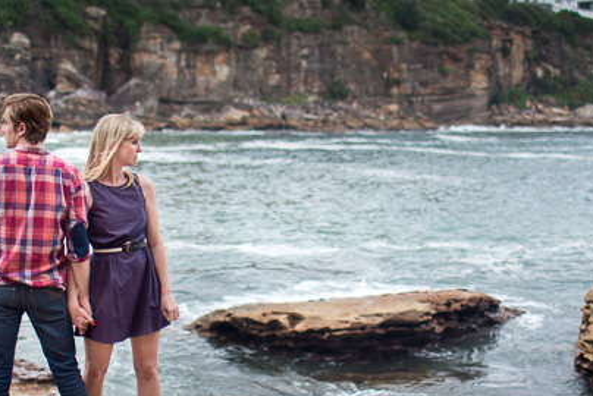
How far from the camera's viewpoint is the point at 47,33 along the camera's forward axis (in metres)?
55.2

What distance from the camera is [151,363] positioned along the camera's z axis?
4052mm

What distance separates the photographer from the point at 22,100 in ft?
11.8

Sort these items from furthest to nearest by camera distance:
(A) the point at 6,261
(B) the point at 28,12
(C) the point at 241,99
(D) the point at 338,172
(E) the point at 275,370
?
1. (C) the point at 241,99
2. (B) the point at 28,12
3. (D) the point at 338,172
4. (E) the point at 275,370
5. (A) the point at 6,261

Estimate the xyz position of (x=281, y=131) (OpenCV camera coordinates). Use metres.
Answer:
(-1.31, -5.68, 61.72)

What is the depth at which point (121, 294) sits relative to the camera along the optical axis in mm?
3816

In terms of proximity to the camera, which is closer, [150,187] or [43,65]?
[150,187]

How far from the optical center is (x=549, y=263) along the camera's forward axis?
12702 millimetres

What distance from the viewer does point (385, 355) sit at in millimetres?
7984

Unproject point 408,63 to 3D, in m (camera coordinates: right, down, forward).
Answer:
(11.42, -13.69, 73.84)

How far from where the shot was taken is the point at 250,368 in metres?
7.56

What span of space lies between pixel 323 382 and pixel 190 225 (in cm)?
924

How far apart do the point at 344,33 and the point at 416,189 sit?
5106cm

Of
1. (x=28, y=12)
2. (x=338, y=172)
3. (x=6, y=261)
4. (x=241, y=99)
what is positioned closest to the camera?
(x=6, y=261)

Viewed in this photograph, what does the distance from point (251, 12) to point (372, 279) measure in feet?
192

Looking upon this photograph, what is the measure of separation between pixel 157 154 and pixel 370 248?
24.2 m

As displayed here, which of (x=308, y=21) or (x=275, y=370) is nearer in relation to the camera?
(x=275, y=370)

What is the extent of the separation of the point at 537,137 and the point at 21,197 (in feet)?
208

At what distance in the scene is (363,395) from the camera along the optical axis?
694cm

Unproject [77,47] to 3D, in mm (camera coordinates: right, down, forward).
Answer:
(-17162, -11776, 56477)

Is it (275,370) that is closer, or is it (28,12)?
(275,370)

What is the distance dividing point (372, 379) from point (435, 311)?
1.40 meters

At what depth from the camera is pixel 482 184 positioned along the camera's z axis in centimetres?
2572
